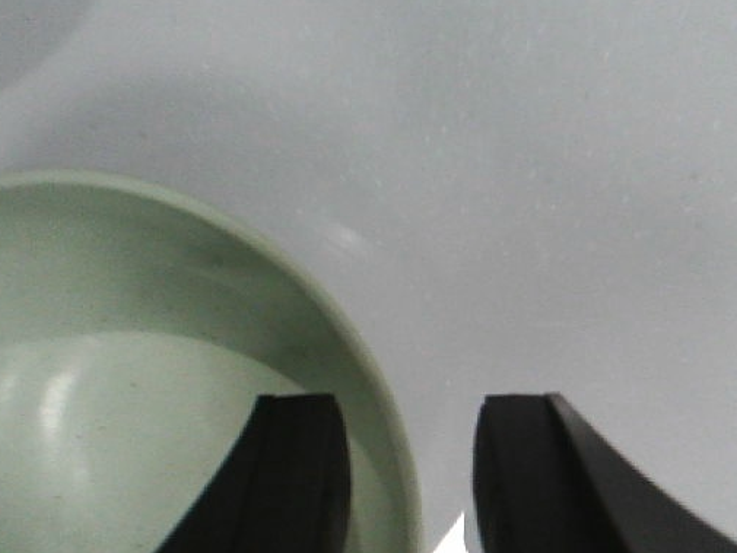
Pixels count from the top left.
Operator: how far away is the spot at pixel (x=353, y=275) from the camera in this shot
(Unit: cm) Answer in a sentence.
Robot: The range from the camera to the spot at pixel (x=353, y=275) is 18.5 cm.
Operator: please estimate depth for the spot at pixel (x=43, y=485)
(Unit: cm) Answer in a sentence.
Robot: The depth of the spot at pixel (x=43, y=485) is 18.6 cm.
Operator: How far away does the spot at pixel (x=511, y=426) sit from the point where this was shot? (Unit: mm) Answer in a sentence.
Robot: The spot at pixel (x=511, y=426) sits 99 mm from the camera.
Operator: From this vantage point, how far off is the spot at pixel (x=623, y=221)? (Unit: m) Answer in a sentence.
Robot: The spot at pixel (x=623, y=221) lies at roughly 0.176 m from the camera.
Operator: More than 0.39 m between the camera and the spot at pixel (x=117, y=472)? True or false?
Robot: False.
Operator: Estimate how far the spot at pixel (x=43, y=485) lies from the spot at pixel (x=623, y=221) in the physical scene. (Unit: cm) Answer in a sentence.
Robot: A string stretched from the spot at pixel (x=623, y=221) to the spot at pixel (x=43, y=485) would measure 15.9 cm.
